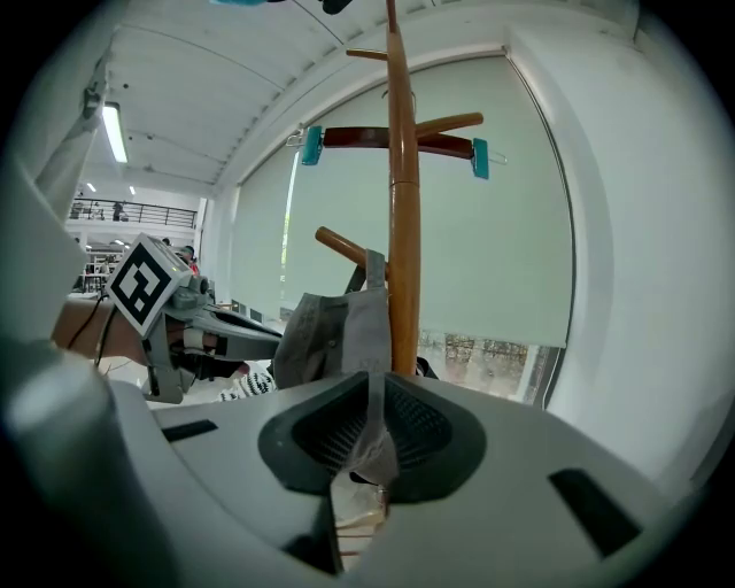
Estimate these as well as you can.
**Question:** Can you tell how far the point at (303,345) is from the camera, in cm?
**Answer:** around 15.1 cm

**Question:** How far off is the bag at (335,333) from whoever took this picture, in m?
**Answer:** around 0.159 m

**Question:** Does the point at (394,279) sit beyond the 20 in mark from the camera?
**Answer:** no

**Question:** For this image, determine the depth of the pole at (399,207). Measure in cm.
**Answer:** around 15.9 cm

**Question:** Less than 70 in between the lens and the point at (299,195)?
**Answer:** yes

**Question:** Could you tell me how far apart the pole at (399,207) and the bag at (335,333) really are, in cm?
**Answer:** around 13.5 cm

